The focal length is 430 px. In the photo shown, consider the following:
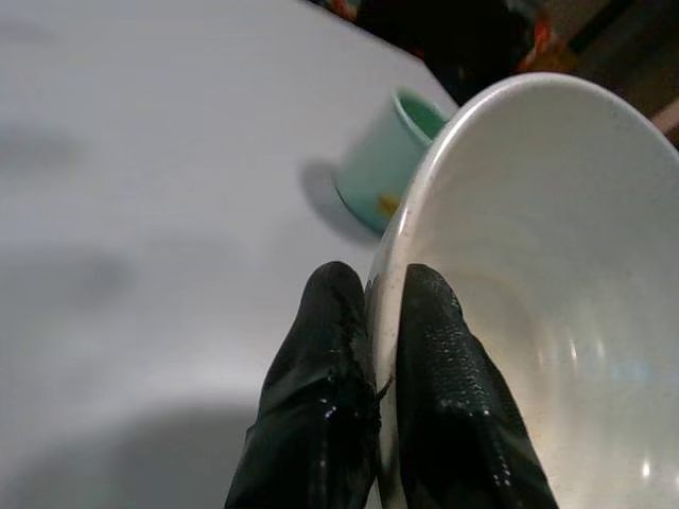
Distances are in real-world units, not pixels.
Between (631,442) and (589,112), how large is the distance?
0.117m

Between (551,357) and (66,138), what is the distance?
23.7 centimetres

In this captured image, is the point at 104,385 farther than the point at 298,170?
No

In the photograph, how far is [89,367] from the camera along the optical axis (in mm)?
154

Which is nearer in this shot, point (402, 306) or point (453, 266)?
point (402, 306)

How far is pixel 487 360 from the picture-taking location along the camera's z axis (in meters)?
0.066

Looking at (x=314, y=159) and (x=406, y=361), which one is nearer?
(x=406, y=361)

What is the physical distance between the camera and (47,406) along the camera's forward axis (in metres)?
0.140

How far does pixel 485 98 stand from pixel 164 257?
0.525ft

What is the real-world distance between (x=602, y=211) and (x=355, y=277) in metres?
0.113

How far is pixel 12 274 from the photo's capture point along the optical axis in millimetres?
157

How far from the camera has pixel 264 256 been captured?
9.34 inches

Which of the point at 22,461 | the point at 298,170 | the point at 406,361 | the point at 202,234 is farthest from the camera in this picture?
the point at 298,170

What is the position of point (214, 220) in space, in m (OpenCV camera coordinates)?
(-0.068, -0.017, 0.232)

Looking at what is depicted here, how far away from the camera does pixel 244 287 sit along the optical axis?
0.215 metres

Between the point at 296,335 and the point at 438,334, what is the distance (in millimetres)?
22

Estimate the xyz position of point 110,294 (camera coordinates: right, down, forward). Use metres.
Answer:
(-0.093, 0.017, 0.174)

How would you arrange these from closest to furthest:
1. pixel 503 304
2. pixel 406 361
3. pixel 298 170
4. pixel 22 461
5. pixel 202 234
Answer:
1. pixel 406 361
2. pixel 22 461
3. pixel 503 304
4. pixel 202 234
5. pixel 298 170

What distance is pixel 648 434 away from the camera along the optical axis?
15.3 cm

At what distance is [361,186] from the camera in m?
0.301

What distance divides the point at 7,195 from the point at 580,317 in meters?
0.230

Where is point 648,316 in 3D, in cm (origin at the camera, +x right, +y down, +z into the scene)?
(11.2, 2.4, 15.7)

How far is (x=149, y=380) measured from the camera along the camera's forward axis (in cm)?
16.4
